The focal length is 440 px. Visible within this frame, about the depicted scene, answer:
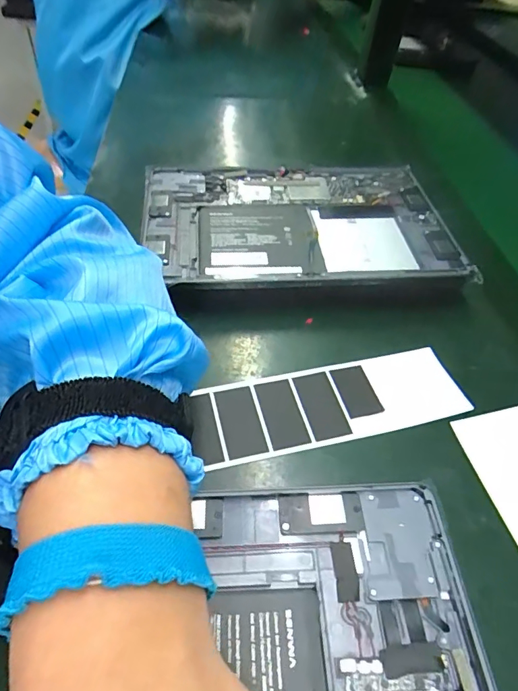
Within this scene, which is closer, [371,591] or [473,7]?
[371,591]

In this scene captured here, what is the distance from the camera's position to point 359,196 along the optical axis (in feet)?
1.359

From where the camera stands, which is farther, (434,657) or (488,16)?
(488,16)

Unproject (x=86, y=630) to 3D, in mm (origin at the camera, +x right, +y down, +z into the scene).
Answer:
(-46, 76, 117)

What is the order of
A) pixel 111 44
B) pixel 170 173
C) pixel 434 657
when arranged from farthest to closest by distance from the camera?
1. pixel 111 44
2. pixel 170 173
3. pixel 434 657

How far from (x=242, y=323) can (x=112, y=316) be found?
0.161 metres

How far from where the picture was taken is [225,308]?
33.3 cm

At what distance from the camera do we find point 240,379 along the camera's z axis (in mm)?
300

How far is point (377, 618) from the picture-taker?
18.7cm

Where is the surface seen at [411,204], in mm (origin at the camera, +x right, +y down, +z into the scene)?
(140, -130, 407)

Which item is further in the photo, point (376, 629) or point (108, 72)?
point (108, 72)

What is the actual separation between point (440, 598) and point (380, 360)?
0.158 metres

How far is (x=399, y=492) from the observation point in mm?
221

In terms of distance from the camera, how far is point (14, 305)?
0.178 metres

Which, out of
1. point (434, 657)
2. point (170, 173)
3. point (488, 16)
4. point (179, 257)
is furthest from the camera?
point (488, 16)

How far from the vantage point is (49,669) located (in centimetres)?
11.2

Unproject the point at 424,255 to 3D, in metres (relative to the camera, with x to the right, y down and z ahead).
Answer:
(0.135, -0.074, 0.362)

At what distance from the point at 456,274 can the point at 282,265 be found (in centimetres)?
13.4

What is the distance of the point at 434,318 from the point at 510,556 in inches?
6.64

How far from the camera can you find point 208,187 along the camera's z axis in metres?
0.406

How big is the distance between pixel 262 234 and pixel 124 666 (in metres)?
0.307

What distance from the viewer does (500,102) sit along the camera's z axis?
787 mm

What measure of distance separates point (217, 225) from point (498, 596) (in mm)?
310
